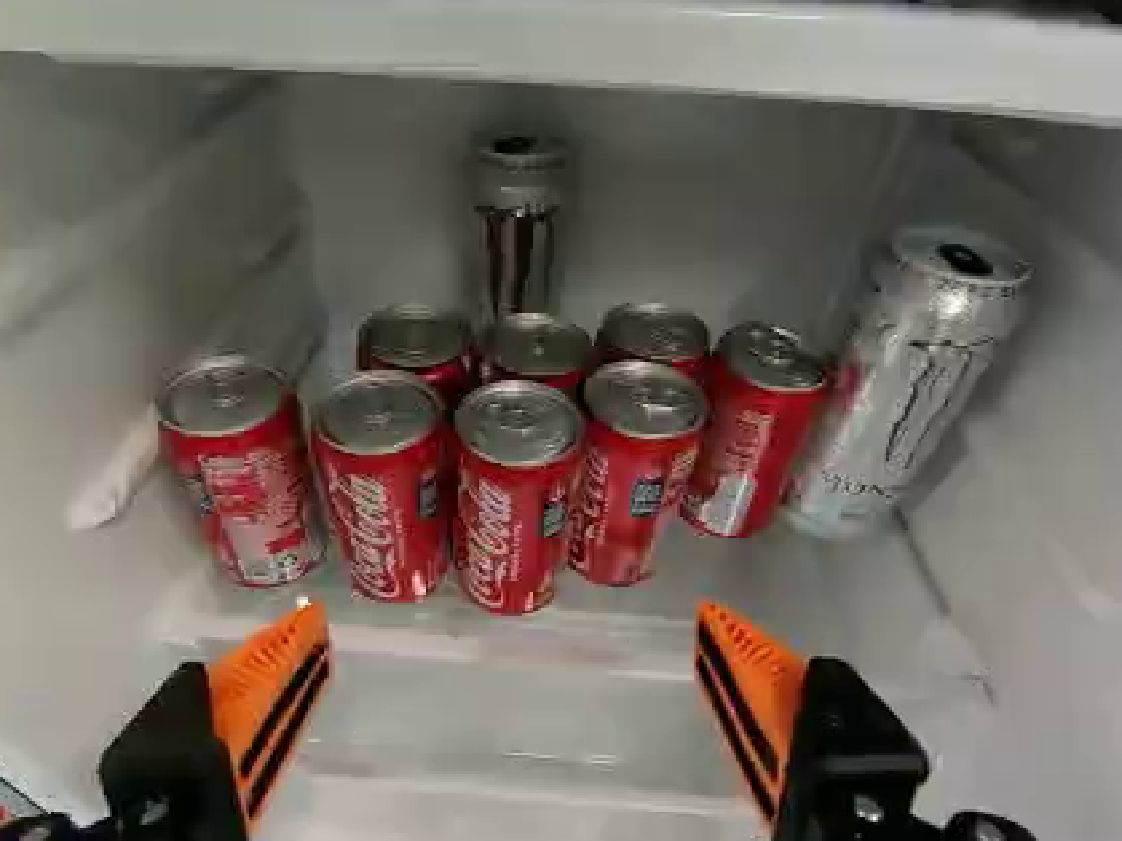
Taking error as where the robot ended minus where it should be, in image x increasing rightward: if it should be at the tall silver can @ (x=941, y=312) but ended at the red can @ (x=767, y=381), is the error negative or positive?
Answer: negative
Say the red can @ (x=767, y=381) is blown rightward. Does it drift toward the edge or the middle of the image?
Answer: the edge
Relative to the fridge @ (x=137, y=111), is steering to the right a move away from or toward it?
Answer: away from
